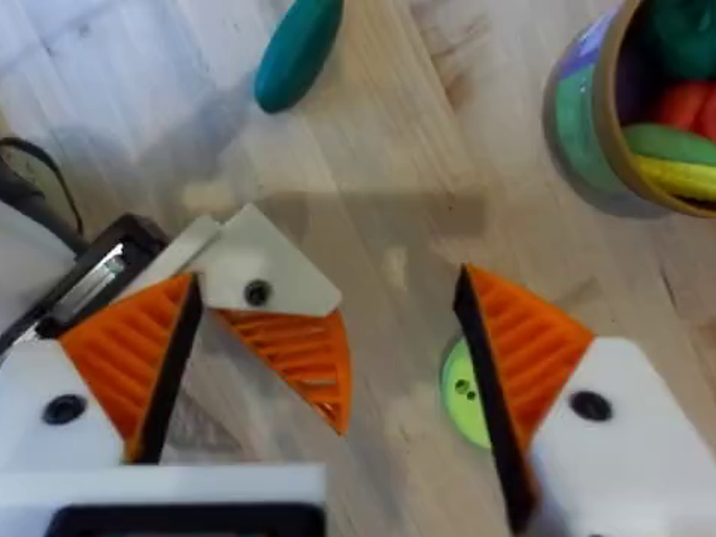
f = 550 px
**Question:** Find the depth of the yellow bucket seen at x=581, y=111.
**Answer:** 31.1 centimeters

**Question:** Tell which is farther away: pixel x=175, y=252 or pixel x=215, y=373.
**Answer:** pixel x=215, y=373

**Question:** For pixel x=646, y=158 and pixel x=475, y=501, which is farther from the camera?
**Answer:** pixel x=475, y=501

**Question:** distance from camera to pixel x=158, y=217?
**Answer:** 36.0 centimeters

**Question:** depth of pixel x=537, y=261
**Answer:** 38.7 centimeters

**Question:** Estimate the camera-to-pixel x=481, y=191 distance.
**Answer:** 37.7 centimeters

